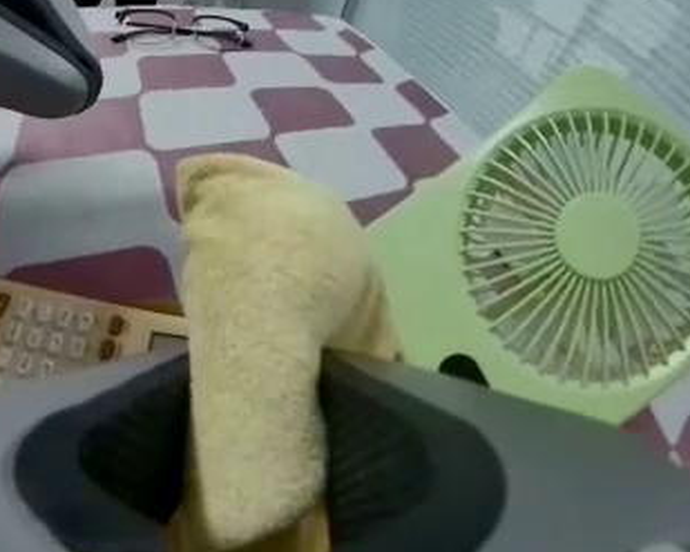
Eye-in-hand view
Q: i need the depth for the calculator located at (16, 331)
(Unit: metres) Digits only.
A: 0.089
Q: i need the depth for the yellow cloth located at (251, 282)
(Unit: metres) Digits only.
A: 0.095
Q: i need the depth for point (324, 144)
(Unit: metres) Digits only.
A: 0.229
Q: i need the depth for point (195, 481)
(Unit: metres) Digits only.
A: 0.086
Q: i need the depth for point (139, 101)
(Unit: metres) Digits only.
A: 0.184
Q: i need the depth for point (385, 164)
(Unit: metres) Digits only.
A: 0.241
